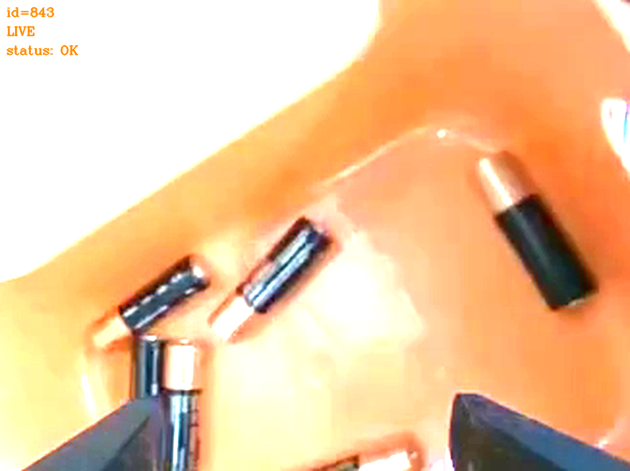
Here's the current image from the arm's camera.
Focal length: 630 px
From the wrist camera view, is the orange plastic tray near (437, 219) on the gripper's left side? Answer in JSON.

{"value": false}

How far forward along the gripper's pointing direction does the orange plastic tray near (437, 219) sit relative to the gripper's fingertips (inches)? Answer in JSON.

{"value_in": 4}

